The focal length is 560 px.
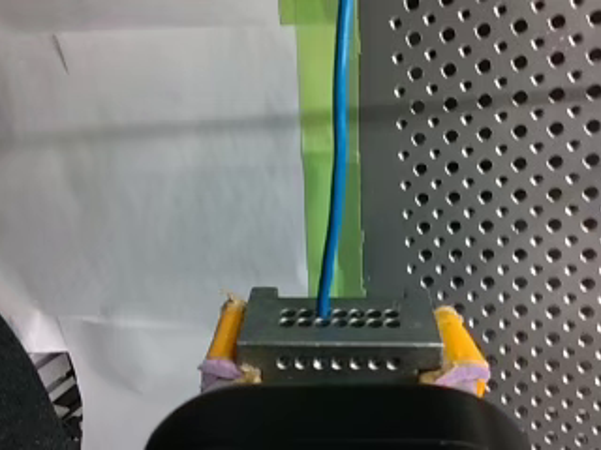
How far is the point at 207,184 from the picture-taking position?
43.1 cm

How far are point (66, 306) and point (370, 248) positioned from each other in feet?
1.027

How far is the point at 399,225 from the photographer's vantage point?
0.380 meters

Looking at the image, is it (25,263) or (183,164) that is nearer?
(183,164)

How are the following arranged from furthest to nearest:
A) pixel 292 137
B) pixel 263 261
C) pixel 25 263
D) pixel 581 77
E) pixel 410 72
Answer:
pixel 25 263 → pixel 263 261 → pixel 292 137 → pixel 410 72 → pixel 581 77

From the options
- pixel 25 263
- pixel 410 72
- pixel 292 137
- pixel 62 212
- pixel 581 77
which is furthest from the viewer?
pixel 25 263

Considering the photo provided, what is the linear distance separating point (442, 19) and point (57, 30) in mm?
280

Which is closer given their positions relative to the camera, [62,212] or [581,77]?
[581,77]

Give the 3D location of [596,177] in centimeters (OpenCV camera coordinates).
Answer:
(17.5, -2.8, 32.8)

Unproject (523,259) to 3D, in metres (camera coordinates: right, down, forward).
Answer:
(0.144, 0.022, 0.359)

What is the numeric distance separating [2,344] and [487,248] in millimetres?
443

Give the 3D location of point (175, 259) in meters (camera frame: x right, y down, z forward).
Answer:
(-0.102, 0.029, 0.469)

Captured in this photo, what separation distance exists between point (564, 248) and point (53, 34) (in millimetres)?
390

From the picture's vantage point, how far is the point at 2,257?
0.539 m

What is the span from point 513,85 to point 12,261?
45.7 centimetres

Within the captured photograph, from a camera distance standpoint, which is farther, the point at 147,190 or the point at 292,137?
the point at 147,190

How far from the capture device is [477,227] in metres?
0.361

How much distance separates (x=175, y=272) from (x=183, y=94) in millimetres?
148

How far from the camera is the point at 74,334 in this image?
1.820ft

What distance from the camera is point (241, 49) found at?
0.383 meters

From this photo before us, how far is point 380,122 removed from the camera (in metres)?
0.362

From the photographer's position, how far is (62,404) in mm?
609

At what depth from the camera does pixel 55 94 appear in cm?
45.1
